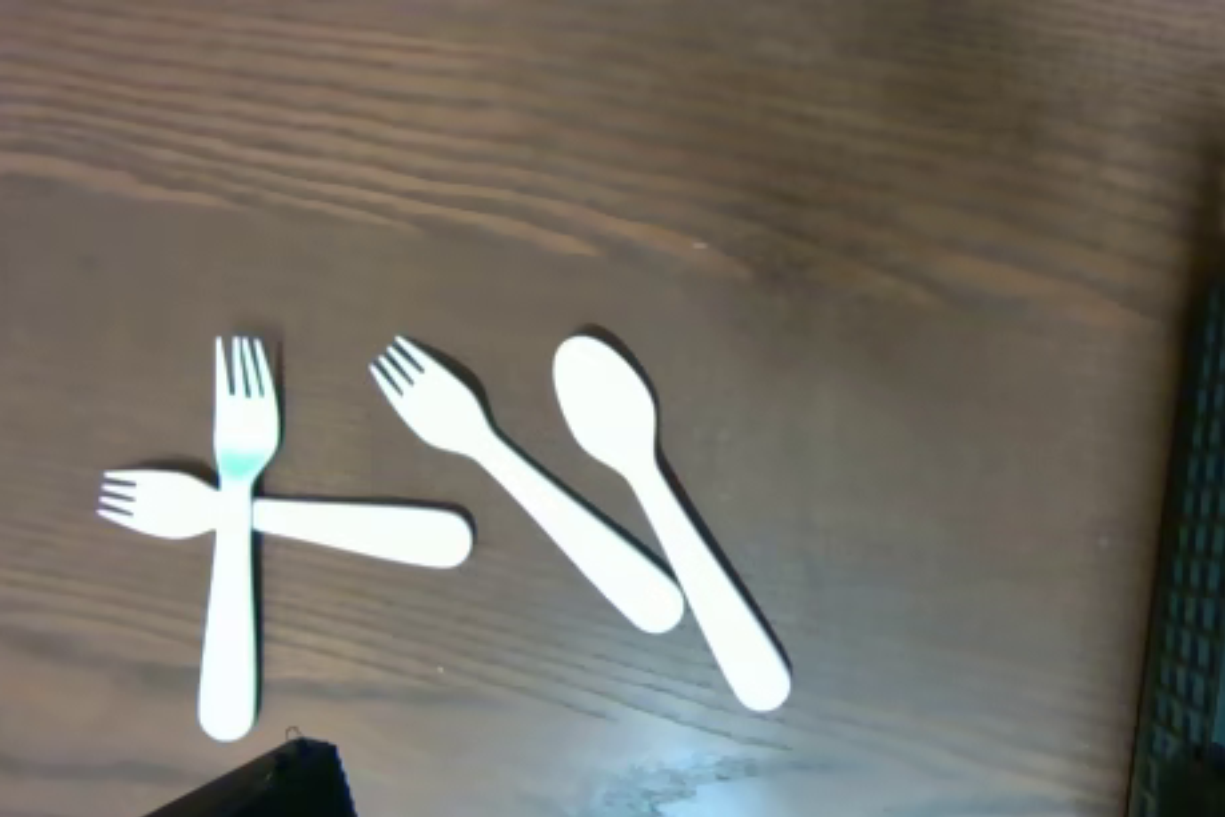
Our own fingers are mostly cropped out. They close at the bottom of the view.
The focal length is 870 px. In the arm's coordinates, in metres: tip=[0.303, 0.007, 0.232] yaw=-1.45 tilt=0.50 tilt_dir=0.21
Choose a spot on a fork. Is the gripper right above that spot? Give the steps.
Fork: at (244, 415)
Going straight down, the gripper lands at: (766, 597)
Error right in the picture ≈ -0.212 m
Error up in the picture ≈ 0.070 m
Picture right, in the arm's axes = (cos(yaw), sin(yaw)) = (cos(-1.45), sin(-1.45)) = (0.121, -0.993)
Picture up, in the arm's axes = (-sin(yaw), cos(yaw)) = (0.993, 0.121)
Move = error right × picture right + error up × picture up = -0.212 × (0.121, -0.993) + 0.070 × (0.993, 0.121) = (0.044, 0.219) m
Target = tip + move = (0.303, 0.007) + (0.044, 0.219) = (0.347, 0.226) m
Length of the move = √(0.044² + 0.219²) = 0.223 m
Lined up (within 0.02 m)? 0.223 ≥ 0.02, so no
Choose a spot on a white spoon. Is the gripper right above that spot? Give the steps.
White spoon: at (607, 401)
Going straight down, the gripper lands at: (766, 597)
Error right in the picture ≈ -0.063 m
Error up in the picture ≈ 0.076 m
Picture right, in the arm's axes = (cos(yaw), sin(yaw)) = (cos(-1.45), sin(-1.45)) = (0.121, -0.993)
Picture up, in the arm's axes = (-sin(yaw), cos(yaw)) = (0.993, 0.121)
Move = error right × picture right + error up × picture up = -0.063 × (0.121, -0.993) + 0.076 × (0.993, 0.121) = (0.068, 0.072) m
Target = tip + move = (0.303, 0.007) + (0.068, 0.072) = (0.371, 0.079) m
Length of the move = √(0.068² + 0.072²) = 0.099 m
Lined up (within 0.02 m)? 0.099 ≥ 0.02, so no
